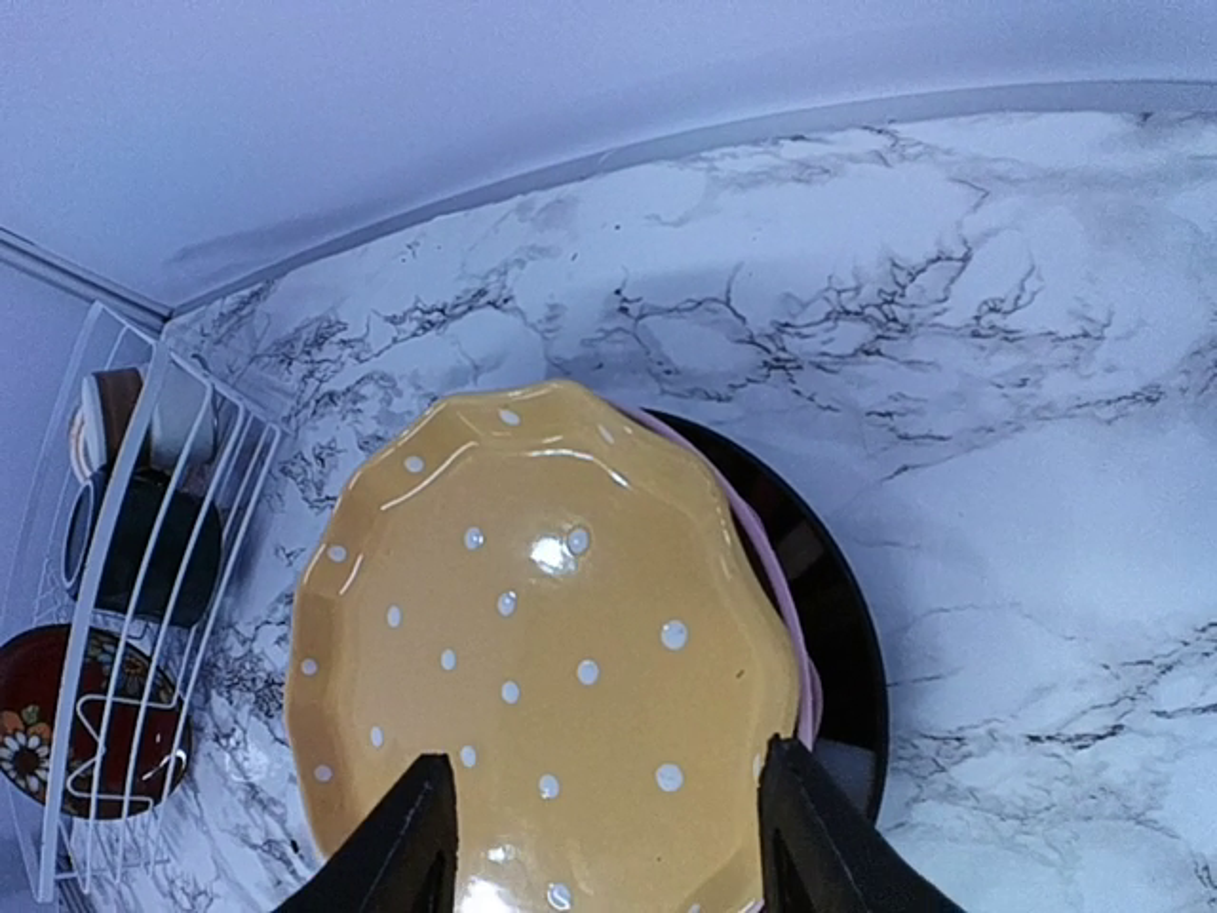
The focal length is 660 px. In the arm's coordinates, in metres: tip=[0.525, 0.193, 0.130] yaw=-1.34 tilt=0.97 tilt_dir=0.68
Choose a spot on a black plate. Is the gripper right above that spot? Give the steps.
Black plate: at (839, 628)
Spot straight below the gripper: (740, 747)
Error right in the picture ≈ 0.019 m
Error up in the picture ≈ 0.029 m
Picture right, in the arm's axes = (cos(yaw), sin(yaw)) = (cos(-1.34), sin(-1.34)) = (0.229, -0.973)
Picture up, in the arm's axes = (-sin(yaw), cos(yaw)) = (0.973, 0.229)
Move = error right * picture right + error up * picture up = 0.019 * (0.229, -0.973) + 0.029 * (0.973, 0.229) = (0.033, -0.012) m
Goal = tip + move = (0.525, 0.193) + (0.033, -0.012) = (0.558, 0.181) m
Length of the move = sqrt(0.033^2 + (-0.012)^2) = 0.035 m
Lined up (within 0.02 m)? 0.035 >= 0.02, so no
